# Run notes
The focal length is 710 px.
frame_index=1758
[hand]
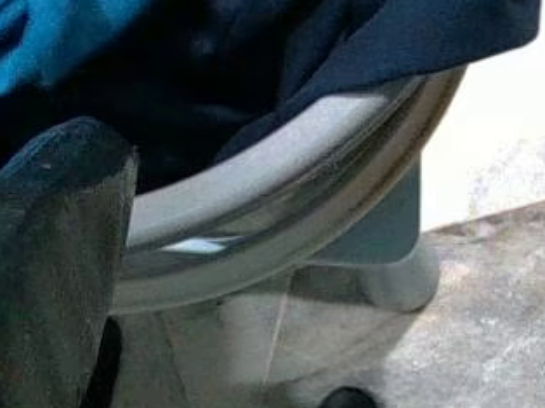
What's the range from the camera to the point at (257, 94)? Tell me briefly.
The camera is 0.247 meters from the point at (257, 94).
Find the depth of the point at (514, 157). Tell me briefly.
Maybe 0.740 meters.
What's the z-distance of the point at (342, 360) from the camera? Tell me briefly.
Roughly 0.733 meters from the viewpoint.
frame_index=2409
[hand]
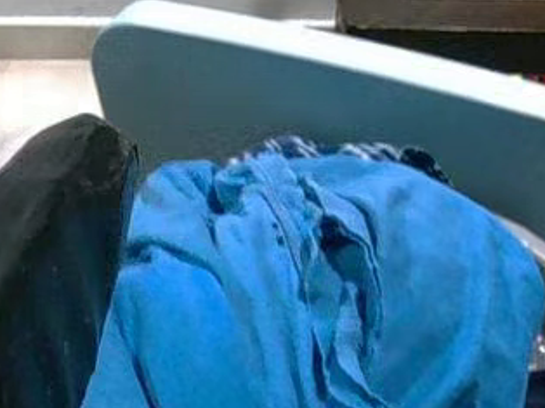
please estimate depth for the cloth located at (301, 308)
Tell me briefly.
Approximately 0.244 meters.
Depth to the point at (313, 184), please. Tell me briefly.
Roughly 0.284 meters.
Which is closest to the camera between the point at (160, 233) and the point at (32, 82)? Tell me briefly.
The point at (160, 233) is nearer.
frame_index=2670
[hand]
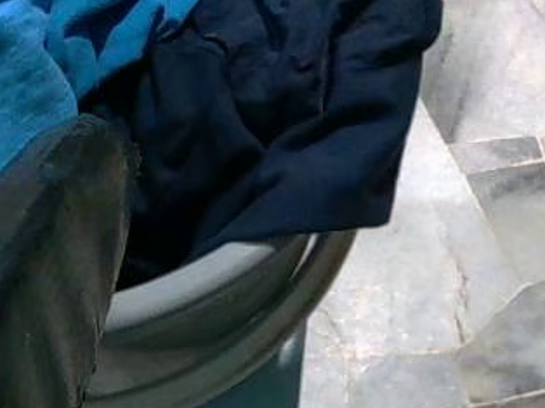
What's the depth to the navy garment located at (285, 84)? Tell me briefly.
Roughly 0.315 meters.
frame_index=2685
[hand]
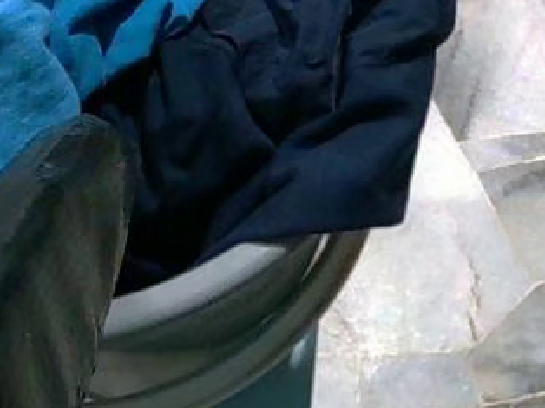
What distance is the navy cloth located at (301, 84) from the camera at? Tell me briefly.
It's 0.307 meters away.
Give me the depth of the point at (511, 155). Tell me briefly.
0.991 meters from the camera.
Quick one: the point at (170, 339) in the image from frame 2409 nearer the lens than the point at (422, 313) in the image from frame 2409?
yep
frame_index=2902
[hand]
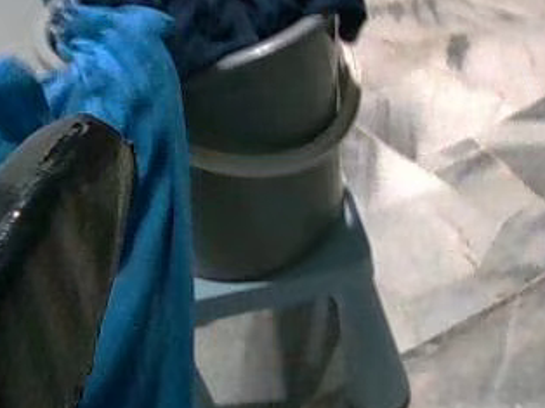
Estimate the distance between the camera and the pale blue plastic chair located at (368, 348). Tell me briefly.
Estimated at 0.923 meters.
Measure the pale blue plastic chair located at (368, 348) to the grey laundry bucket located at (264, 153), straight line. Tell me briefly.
Around 0.372 meters.
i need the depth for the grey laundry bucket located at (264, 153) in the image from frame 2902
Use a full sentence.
The camera is 0.667 meters from the grey laundry bucket located at (264, 153) in the image from frame 2902.
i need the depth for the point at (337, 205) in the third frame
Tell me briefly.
About 0.288 meters.
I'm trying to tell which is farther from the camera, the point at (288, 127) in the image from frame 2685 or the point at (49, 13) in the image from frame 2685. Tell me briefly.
Probably the point at (288, 127) in the image from frame 2685.
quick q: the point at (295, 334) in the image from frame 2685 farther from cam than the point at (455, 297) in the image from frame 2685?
nope
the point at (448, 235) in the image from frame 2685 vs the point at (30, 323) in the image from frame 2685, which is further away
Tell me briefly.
the point at (448, 235) in the image from frame 2685
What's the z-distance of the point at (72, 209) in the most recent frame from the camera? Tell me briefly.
Depth: 0.080 meters.
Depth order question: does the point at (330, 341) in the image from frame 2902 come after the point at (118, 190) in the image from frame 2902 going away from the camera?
yep
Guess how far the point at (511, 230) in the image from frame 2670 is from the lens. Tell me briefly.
0.946 meters, roughly.
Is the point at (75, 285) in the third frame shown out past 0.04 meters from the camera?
yep
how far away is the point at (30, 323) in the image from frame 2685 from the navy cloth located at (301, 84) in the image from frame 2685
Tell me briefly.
About 0.249 meters apart.
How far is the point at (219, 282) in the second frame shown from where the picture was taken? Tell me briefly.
The depth is 0.236 meters.
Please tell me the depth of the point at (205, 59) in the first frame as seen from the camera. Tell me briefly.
It's 0.236 meters away.
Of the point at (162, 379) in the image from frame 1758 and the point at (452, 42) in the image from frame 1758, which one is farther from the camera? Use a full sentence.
I think the point at (162, 379) in the image from frame 1758.
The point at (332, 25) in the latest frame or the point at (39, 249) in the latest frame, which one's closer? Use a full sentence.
The point at (39, 249) in the latest frame is in front.
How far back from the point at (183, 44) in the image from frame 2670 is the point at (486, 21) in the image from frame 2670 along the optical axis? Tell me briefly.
About 0.809 meters further away.
